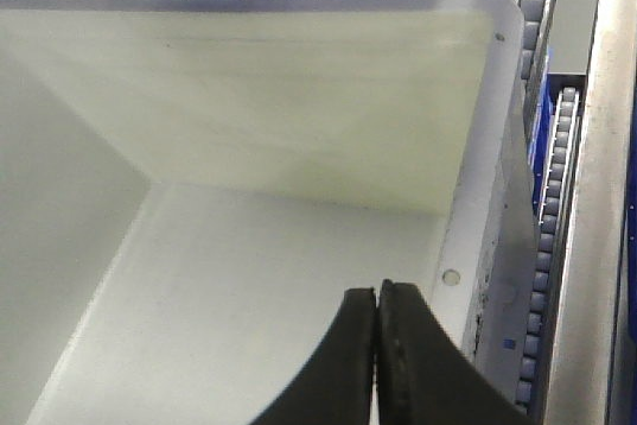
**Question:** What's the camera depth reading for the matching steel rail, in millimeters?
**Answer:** 450 millimeters

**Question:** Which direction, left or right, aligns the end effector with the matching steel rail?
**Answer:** right

